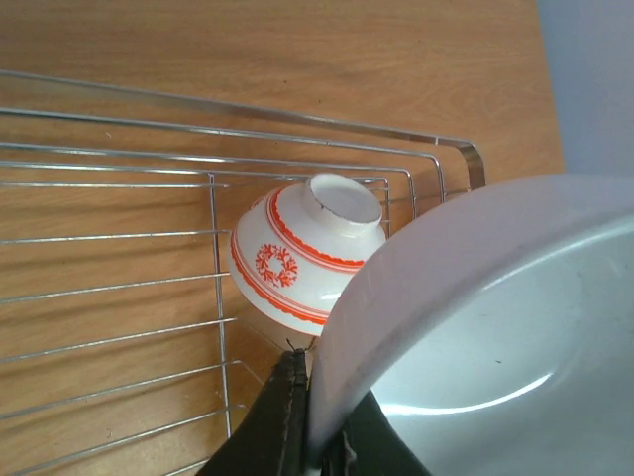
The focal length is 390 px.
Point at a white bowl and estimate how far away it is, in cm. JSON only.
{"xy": [302, 240], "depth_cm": 21.2}
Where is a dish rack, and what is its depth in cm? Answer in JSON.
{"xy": [137, 357], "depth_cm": 25.5}
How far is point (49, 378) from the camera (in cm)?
22.7
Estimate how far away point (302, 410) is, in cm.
7.5
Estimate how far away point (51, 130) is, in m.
0.234
